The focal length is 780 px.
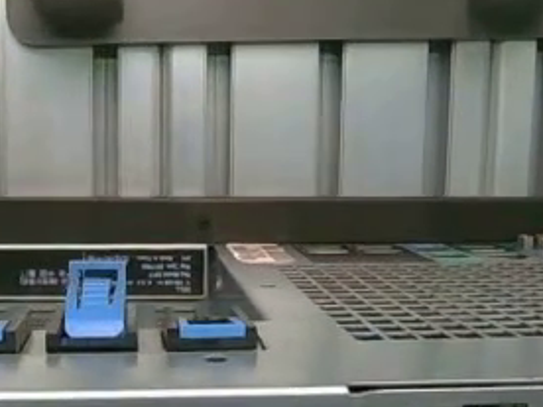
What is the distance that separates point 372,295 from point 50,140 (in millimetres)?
140

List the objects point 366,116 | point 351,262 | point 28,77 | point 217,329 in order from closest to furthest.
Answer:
point 217,329 < point 351,262 < point 28,77 < point 366,116

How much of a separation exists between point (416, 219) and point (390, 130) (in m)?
0.04

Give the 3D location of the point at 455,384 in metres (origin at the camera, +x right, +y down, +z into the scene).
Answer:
(0.027, 0.027, 0.119)

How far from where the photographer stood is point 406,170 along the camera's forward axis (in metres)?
0.29

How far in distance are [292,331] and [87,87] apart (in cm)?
15.4

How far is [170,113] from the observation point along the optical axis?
27.6 cm

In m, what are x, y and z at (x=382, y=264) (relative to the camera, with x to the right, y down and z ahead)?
(0.032, 0.018, 0.232)

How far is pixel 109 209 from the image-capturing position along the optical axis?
25.8cm

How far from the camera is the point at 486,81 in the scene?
295mm

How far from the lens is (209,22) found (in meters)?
0.27

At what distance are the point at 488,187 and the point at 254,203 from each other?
0.09m

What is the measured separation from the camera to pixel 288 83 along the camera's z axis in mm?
281

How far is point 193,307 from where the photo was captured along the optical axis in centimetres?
25.5

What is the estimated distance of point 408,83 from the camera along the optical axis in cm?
28.9

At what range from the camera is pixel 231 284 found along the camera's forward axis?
0.21 metres

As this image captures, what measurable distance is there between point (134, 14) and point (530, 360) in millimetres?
186

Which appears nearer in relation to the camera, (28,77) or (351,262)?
(351,262)

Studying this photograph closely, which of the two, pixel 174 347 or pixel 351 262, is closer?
pixel 174 347

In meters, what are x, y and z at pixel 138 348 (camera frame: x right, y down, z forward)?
(-0.023, 0.025, 0.131)

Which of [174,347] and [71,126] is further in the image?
[71,126]

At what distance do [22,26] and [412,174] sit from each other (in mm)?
149

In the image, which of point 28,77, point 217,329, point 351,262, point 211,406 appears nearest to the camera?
point 211,406
